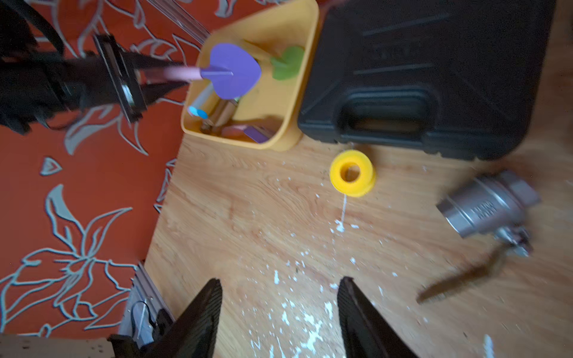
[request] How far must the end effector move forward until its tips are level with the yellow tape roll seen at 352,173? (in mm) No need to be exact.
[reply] about 205 millimeters
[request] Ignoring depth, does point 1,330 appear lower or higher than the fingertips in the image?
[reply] lower
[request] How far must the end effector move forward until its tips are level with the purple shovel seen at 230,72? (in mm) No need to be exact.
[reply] about 311 millimeters
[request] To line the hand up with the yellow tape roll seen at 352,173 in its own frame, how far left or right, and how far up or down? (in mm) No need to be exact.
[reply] right: 105 millimeters and down: 44 millimeters
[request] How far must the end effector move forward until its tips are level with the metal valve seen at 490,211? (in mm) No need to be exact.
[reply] about 84 millimeters
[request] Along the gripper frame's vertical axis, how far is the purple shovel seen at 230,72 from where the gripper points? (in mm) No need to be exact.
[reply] up: 80 millimeters
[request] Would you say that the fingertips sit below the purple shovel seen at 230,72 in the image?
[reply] yes
